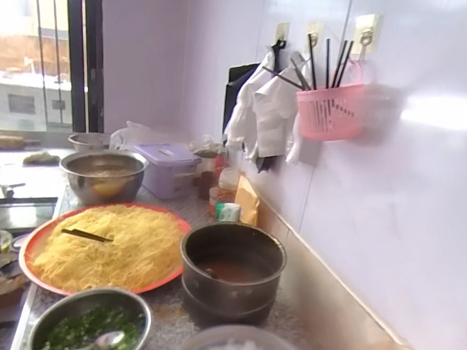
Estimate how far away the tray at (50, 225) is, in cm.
87.4
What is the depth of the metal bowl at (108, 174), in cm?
121.4
